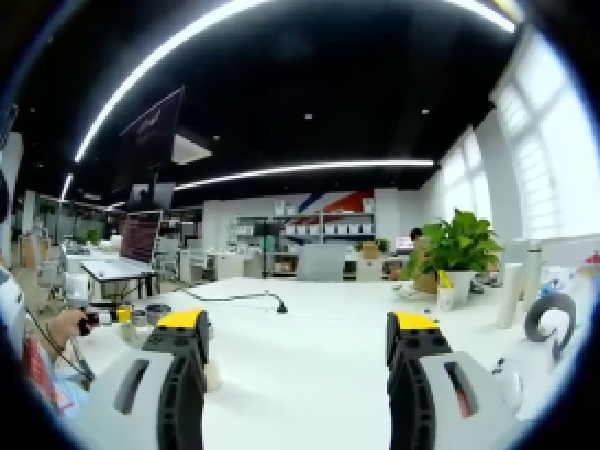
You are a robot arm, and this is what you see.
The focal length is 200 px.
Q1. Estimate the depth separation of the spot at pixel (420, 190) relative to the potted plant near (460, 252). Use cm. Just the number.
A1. 441

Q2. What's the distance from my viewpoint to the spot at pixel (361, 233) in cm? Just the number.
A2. 513

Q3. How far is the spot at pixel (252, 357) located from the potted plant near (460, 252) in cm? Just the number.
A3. 70

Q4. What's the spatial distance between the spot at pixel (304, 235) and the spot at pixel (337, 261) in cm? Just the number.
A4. 399

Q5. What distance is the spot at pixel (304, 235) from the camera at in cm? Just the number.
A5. 557

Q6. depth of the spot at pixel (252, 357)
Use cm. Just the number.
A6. 34

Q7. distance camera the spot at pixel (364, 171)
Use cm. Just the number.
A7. 458

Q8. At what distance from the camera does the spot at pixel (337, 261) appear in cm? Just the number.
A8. 158

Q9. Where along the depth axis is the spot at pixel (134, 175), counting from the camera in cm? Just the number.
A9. 61

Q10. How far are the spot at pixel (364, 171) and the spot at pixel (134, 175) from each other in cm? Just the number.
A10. 473

